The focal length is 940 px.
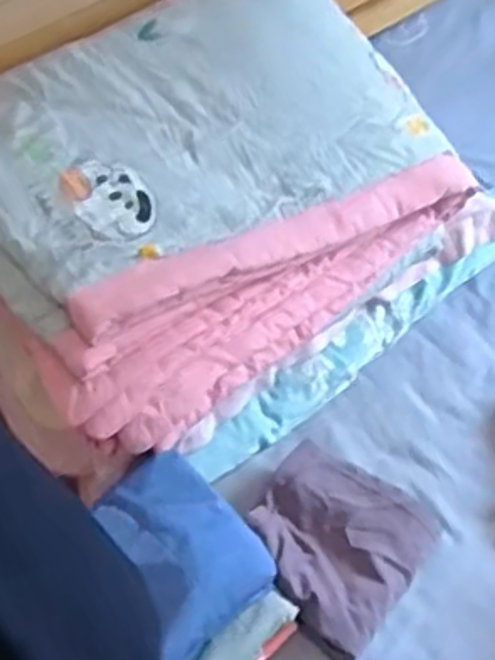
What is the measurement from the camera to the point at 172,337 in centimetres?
93.3

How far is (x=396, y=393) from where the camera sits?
1161 millimetres

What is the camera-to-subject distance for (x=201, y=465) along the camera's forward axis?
3.464ft

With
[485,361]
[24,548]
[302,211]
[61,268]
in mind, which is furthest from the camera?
[485,361]

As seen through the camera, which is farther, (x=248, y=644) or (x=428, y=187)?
(x=428, y=187)

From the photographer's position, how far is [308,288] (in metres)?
1.036

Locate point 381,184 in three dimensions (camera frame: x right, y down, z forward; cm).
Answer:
(14.6, -15.7, 104.2)

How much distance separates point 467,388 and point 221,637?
495 millimetres

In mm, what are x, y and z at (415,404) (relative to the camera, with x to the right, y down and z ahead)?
(207, 92, 1150)

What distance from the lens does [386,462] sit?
1113 mm

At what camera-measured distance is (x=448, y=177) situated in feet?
3.523

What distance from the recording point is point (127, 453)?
0.971 metres

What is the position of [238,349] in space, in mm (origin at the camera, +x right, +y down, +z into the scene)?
(-9, 21, 981)

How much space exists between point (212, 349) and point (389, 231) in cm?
26.0

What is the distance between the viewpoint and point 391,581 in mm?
1000

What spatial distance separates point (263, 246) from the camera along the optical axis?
962mm

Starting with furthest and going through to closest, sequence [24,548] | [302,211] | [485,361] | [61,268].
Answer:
[485,361]
[302,211]
[61,268]
[24,548]

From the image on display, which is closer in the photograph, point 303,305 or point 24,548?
point 24,548

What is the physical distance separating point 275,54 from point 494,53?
1.953 feet

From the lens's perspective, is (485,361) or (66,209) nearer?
(66,209)

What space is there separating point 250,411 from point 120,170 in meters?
0.314

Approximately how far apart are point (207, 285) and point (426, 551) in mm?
388

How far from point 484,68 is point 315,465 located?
775mm
